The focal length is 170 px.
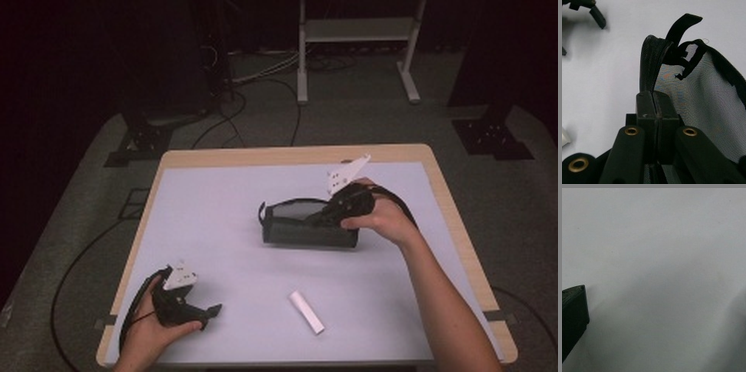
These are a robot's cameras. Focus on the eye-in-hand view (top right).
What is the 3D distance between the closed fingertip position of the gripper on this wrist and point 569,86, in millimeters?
191

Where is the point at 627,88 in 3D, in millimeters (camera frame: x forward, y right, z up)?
(254, -41, 5)

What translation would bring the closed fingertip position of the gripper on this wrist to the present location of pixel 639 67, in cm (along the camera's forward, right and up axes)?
(16.5, -2.1, 4.7)

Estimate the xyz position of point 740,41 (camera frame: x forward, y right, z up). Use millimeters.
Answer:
(320, 154, 91)

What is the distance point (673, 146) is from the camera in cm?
8.0

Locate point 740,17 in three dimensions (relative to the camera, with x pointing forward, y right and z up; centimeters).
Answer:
(36.2, 17.5, 15.3)

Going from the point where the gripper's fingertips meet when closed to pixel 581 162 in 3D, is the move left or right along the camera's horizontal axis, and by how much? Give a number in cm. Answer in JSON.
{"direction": "left", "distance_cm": 2.0}

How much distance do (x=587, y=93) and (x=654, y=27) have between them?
190 mm

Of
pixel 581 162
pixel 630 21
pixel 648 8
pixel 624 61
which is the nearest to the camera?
pixel 581 162

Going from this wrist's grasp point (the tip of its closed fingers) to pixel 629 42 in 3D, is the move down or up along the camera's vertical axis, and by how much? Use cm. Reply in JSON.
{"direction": "up", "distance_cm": 10.0}

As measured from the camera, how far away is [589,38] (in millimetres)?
317

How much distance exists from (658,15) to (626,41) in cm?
10.1

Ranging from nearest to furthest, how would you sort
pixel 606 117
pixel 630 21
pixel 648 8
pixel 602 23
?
pixel 606 117
pixel 602 23
pixel 630 21
pixel 648 8

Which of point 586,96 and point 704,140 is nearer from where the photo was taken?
point 704,140

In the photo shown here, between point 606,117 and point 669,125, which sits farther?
point 606,117

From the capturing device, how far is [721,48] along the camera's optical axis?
12.13 inches

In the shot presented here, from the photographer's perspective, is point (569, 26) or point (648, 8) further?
point (648, 8)

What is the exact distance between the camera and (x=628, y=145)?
0.062 metres

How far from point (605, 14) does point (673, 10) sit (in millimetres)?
152

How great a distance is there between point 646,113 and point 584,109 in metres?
0.177

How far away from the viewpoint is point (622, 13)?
1.195ft

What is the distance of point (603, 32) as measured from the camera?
1.074ft

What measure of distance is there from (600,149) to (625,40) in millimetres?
206

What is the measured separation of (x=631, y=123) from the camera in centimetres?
8.7

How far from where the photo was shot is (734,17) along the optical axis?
0.361 m

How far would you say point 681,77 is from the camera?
217 millimetres

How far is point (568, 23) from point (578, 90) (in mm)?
190
